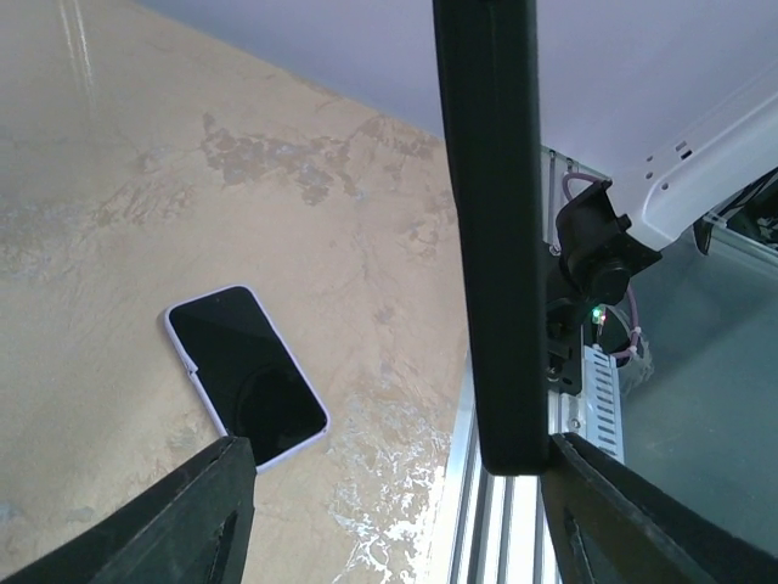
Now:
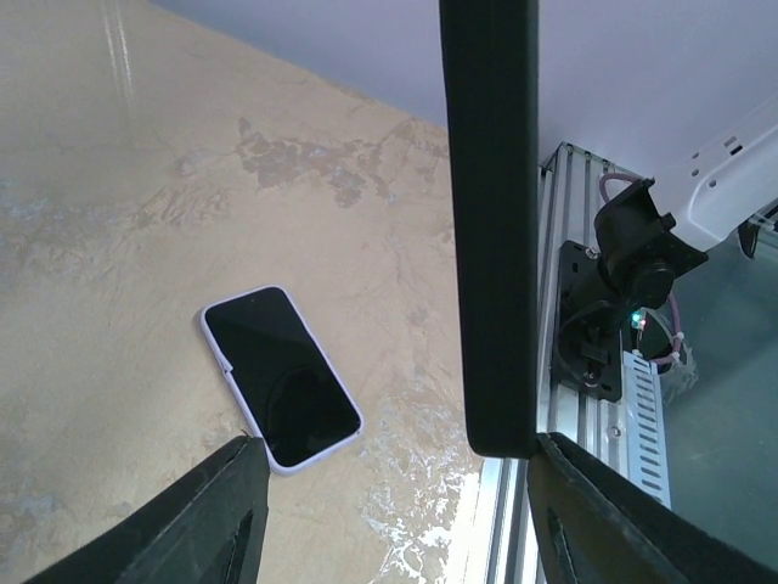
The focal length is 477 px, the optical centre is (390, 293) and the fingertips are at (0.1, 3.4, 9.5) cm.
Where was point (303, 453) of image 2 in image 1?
[271, 452]
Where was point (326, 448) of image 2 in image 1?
[293, 446]
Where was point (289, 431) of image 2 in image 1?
[259, 430]
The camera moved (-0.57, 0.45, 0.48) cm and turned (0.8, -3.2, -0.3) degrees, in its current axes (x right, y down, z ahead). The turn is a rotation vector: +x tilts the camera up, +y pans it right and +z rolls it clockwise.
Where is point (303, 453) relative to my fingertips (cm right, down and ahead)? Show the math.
In image 1: (271, 452)
Lens distortion: small
With the camera's turn undone = (271, 452) rotated by (-0.8, 3.2, 0.3) degrees = (298, 457)
Shift in x = 298 - 303 = -5 px, too small to triangulate
Depth ≈ 33.6 cm
Right of the camera = (x - centre x) · depth / focal length = (303 - 390) · 33.6 / 477 = -6.1 cm
Down from the camera = (y - centre y) · depth / focal length = (453 - 293) · 33.6 / 477 = 11.3 cm
Offset = (right, down, depth) - fingertips = (-6.1, 11.3, 33.6) - (0.1, 3.4, 9.5) = (-6.2, 7.9, 24.1) cm
Between the fingers? no
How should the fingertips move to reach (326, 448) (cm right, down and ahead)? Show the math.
In image 1: (293, 446)
Lens distortion: small
With the camera's turn undone = (293, 446) rotated by (-0.8, 3.2, 0.3) degrees = (319, 451)
Shift in x = 319 - 326 = -7 px, too small to triangulate
Depth ≈ 34.2 cm
Right of the camera = (x - centre x) · depth / focal length = (326 - 390) · 34.2 / 477 = -4.6 cm
Down from the camera = (y - centre y) · depth / focal length = (448 - 293) · 34.2 / 477 = 11.1 cm
Offset = (right, down, depth) - fingertips = (-4.6, 11.1, 34.2) - (0.1, 3.4, 9.5) = (-4.7, 7.7, 24.7) cm
Between the fingers? no
